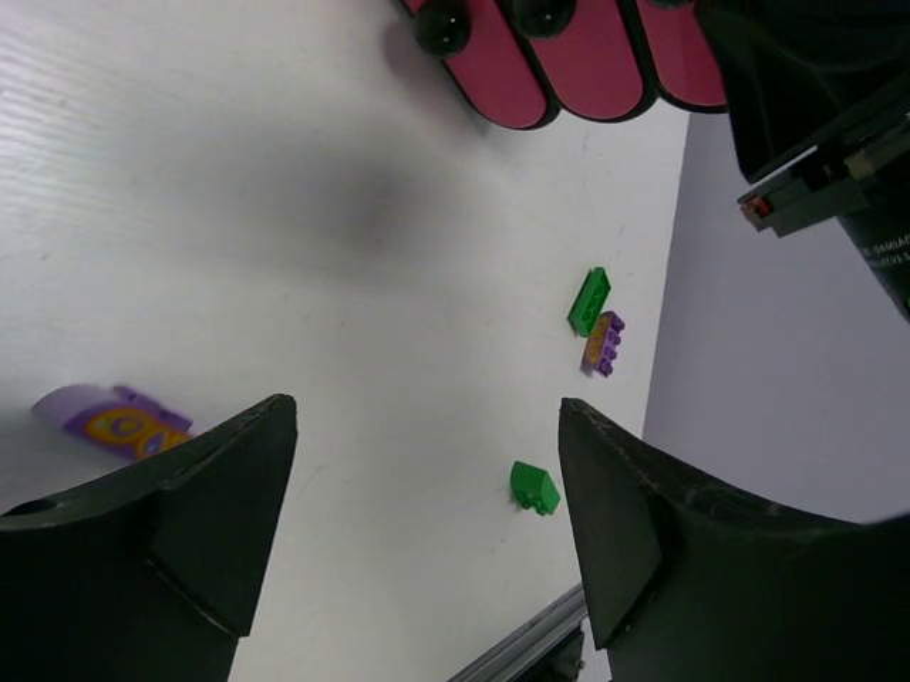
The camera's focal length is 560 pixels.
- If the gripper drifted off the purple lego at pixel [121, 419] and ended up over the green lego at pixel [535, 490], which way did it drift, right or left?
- right
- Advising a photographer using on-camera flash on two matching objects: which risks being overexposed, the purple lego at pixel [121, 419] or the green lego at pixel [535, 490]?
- the purple lego
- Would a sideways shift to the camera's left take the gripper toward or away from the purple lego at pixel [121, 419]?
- toward
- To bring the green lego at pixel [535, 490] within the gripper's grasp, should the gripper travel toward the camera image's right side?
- yes
